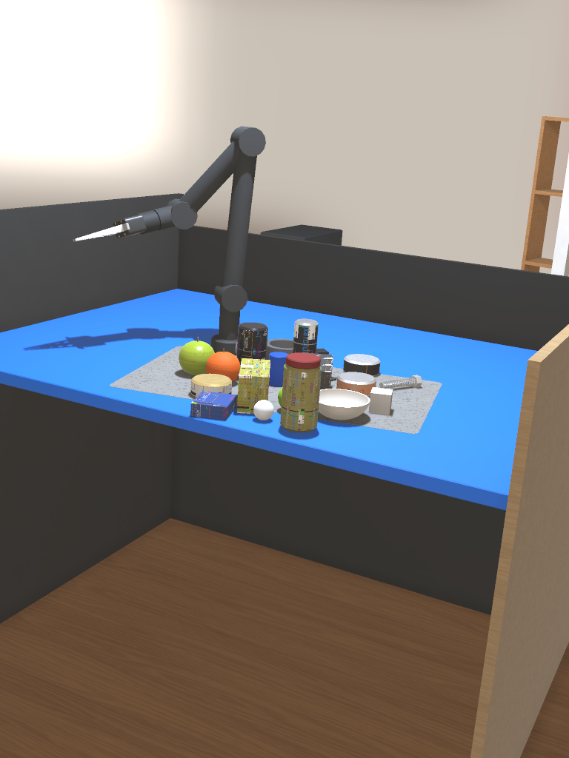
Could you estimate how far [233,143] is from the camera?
6.944 feet

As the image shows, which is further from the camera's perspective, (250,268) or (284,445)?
(250,268)

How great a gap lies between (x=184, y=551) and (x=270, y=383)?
1153 millimetres

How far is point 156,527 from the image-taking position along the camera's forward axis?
312.4cm

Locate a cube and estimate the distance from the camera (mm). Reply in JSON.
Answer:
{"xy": [381, 400], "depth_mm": 1857}

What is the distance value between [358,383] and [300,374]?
289 mm

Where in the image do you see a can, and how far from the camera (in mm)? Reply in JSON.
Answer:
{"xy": [356, 382], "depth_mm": 1951}

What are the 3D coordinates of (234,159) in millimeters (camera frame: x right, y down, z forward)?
(-116, -509, 2119)

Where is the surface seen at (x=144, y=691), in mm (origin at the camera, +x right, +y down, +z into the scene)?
(-345, 772, 2260)

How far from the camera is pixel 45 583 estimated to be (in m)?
2.647

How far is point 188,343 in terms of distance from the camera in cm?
202.7

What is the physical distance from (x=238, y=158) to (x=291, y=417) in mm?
714

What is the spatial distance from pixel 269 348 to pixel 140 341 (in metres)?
0.364

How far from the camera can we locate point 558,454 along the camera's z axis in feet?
5.803

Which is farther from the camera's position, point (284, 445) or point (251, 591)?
point (251, 591)

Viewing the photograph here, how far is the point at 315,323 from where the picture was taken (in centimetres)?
202.3

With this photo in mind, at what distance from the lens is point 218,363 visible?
195.8 cm

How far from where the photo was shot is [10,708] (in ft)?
7.106

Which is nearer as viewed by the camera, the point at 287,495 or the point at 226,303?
the point at 226,303
